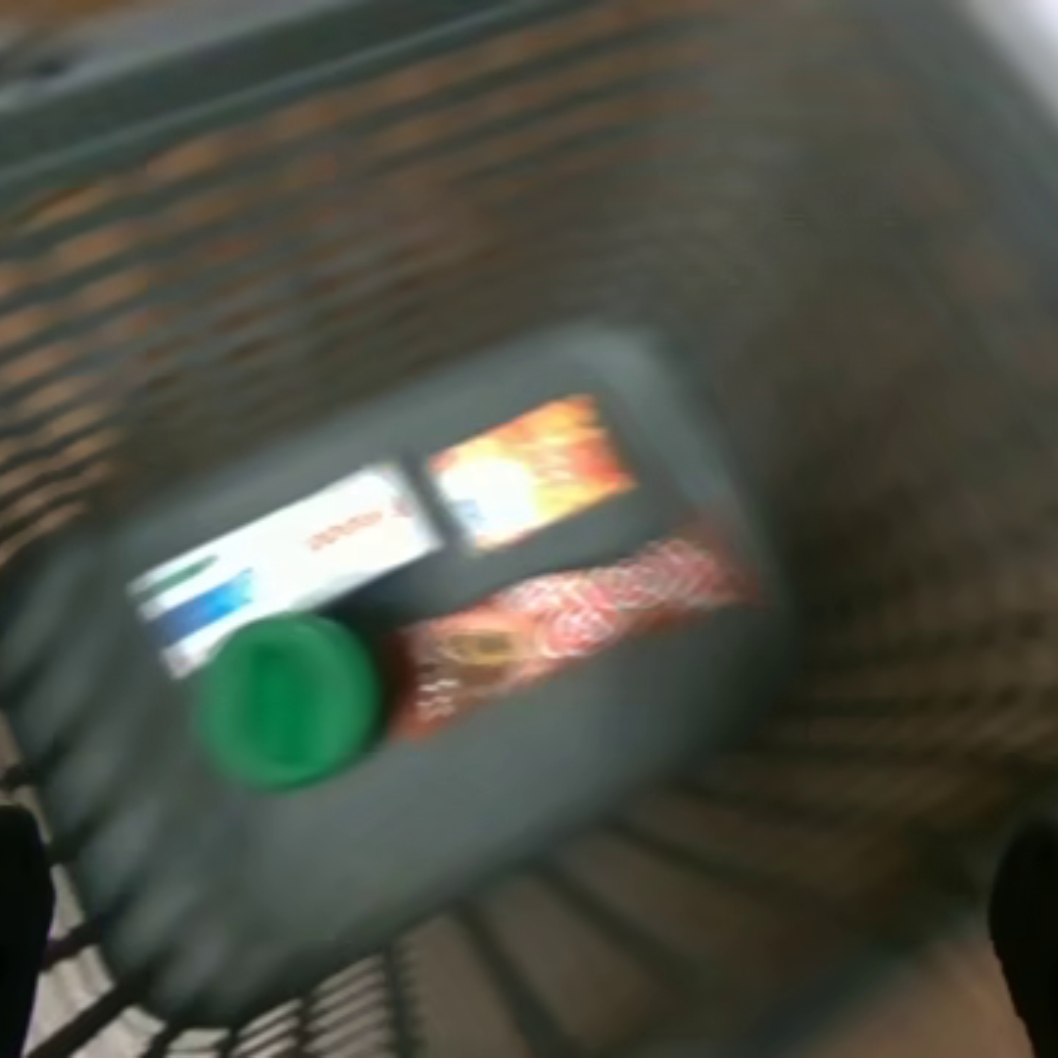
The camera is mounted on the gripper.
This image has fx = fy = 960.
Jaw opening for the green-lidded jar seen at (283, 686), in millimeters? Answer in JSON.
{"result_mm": 72}
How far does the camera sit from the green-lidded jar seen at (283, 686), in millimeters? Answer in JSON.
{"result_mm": 375}
